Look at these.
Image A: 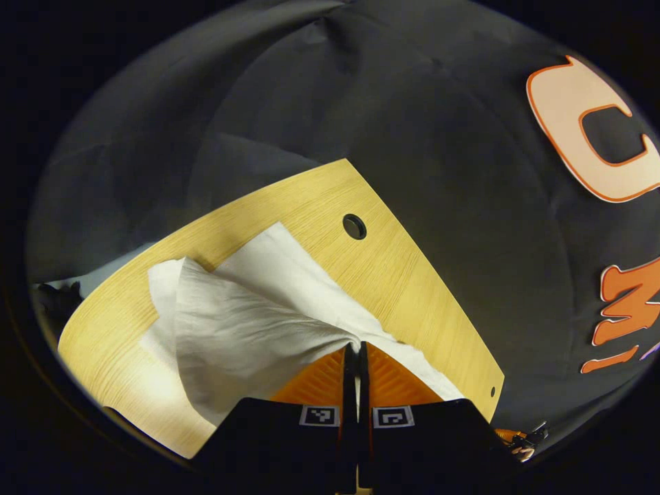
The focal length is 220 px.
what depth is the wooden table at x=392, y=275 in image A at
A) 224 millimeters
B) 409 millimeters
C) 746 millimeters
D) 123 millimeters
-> B) 409 millimeters
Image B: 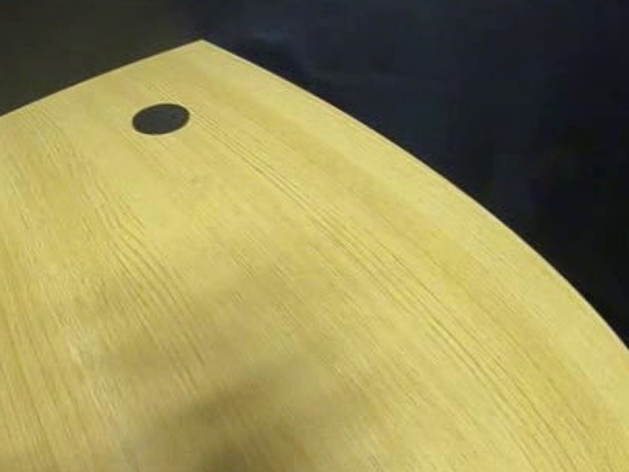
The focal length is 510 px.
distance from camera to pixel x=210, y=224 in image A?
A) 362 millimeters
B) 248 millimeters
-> B) 248 millimeters
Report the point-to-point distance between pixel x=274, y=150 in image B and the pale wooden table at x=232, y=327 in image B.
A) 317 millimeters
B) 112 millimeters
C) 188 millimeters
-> C) 188 millimeters
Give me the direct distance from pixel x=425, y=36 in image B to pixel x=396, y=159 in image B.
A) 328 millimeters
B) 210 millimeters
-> B) 210 millimeters
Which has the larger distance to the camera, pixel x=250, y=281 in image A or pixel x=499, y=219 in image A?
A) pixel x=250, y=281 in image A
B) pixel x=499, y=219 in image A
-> B) pixel x=499, y=219 in image A
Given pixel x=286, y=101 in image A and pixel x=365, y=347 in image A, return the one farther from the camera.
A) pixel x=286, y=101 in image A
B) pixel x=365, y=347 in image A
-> A) pixel x=286, y=101 in image A
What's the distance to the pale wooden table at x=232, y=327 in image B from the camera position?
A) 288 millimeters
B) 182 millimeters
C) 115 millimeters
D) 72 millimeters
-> A) 288 millimeters
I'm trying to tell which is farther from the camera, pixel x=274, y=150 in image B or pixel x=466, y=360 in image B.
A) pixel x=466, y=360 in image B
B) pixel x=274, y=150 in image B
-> B) pixel x=274, y=150 in image B
